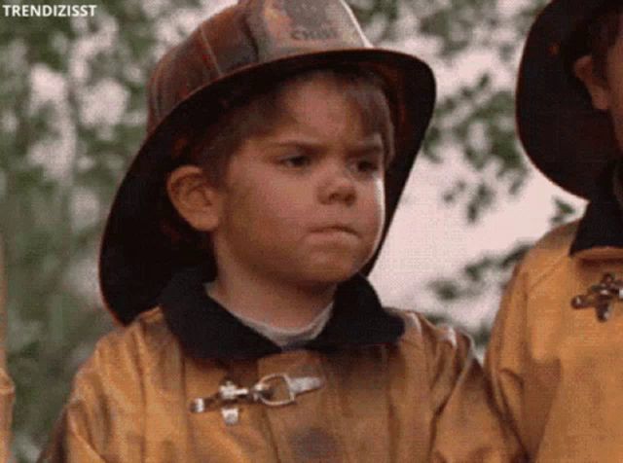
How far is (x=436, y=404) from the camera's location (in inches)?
200

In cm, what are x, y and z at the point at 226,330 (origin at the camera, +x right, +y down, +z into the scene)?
(-18, 20, 502)

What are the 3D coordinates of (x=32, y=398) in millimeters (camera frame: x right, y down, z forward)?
(-969, 580, 8422)

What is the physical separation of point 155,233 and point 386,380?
2.03 feet

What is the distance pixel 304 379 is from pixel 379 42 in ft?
11.8

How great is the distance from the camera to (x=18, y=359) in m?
8.23

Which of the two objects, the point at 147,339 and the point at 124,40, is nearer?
the point at 147,339

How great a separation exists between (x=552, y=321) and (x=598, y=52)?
0.61 m

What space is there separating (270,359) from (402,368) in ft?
0.95

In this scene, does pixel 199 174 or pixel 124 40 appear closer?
pixel 199 174

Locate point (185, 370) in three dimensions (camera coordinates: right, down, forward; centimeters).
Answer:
(-26, 29, 504)

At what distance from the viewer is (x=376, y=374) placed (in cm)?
508

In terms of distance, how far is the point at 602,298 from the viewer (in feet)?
16.3

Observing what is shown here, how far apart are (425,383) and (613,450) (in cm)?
45

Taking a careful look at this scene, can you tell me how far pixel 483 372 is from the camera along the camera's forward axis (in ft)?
17.0

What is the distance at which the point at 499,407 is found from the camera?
5.10 metres

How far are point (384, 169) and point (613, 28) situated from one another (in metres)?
0.57

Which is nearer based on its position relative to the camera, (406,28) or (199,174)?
(199,174)

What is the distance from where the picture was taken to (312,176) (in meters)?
4.94

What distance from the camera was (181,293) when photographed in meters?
5.12

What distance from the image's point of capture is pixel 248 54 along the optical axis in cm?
500
